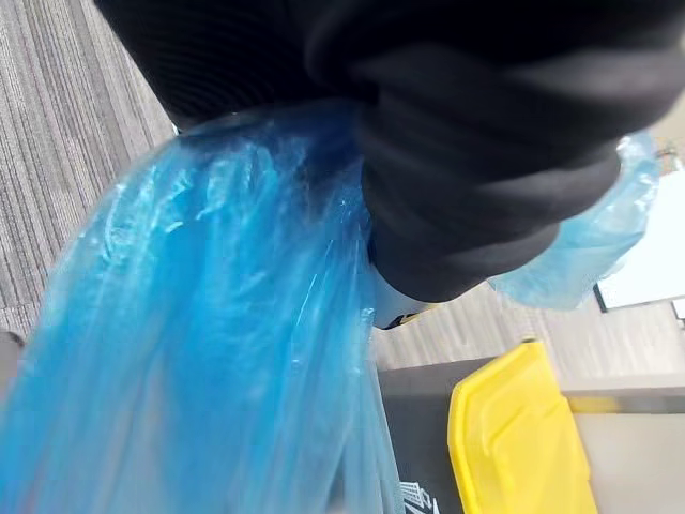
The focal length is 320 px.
By how much does the camera's distance to the spot at 136,460 exceed its distance to the spot at 544,211? (in cm) Reply in plain English.
Something like 5.7 cm.

What distance separates the spot at 424,102 from the camera? (in cm) Reply in plain English.
Close to 4.4 cm.

Along the viewing direction, how far away is the spot at 93,67? (in cm) Reply in plain English.
64.7 cm from the camera.

dist the spot at 424,102 to the spot at 544,211? (in cm) Reply in plain English.
Best guess: 2.6 cm.

The spot at 25,28 or the spot at 462,343: which one is nearer the camera? Reply in plain English.
The spot at 25,28 sits closer.

How far off is the spot at 31,281 from whoever took this picture? (in cm) Reply in plain English.
Approximately 50.8 cm.

